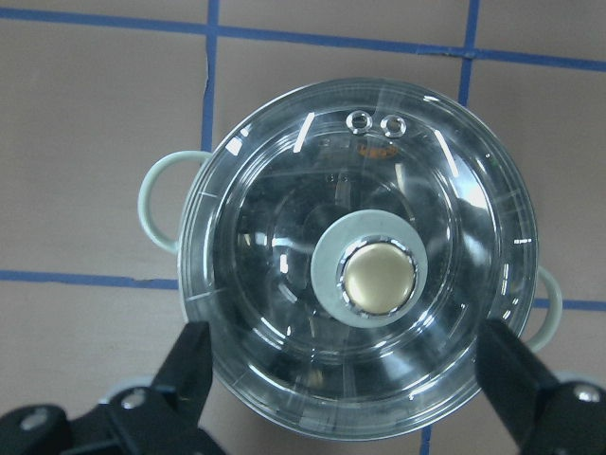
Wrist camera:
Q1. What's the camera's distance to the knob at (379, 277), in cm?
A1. 23.7 centimetres

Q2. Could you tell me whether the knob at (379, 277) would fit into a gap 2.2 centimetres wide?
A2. Nope

